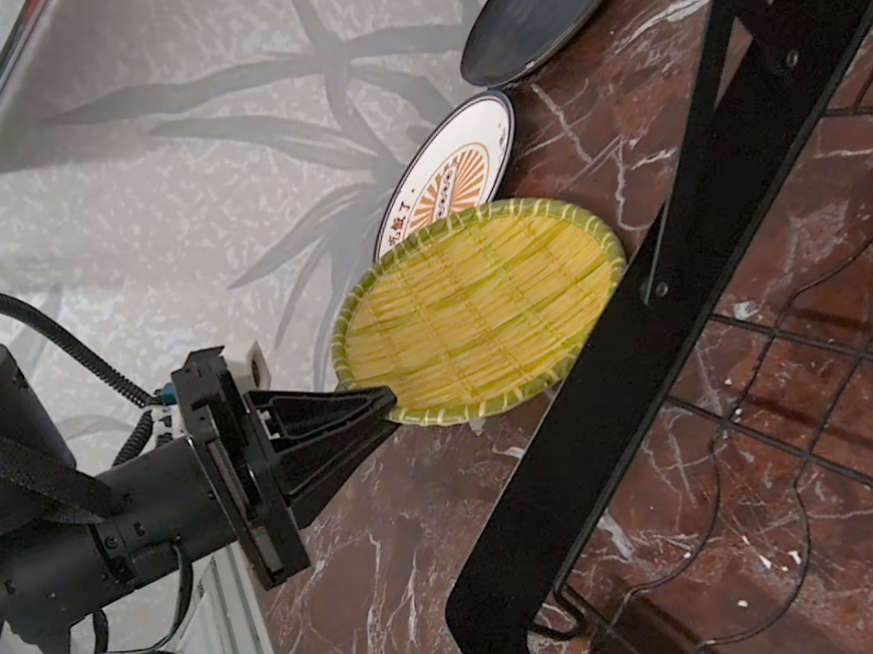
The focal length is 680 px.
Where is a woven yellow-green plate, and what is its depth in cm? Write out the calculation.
Pixel: (463, 322)
Opposite edges: (340, 381), (618, 242)
Size in pixels = √((618 - 340)² + (381 - 242)²) = 311 px
Real size ≈ 18.5 cm
Depth = focal length · real size / size in pixels = 680 · 18.5 / 311 = 40.5 cm
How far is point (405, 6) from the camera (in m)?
0.65
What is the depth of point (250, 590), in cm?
63.6
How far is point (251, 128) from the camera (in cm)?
62.8
